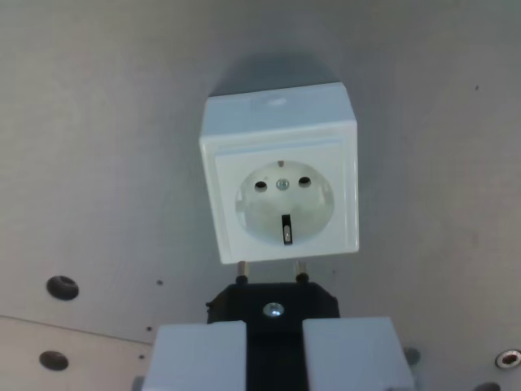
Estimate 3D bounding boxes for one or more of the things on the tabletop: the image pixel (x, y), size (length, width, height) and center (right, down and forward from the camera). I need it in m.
- white power socket: [281, 165]; [0.061, 0.060, 0.051]; [0.010, -0.012, 0.220] m

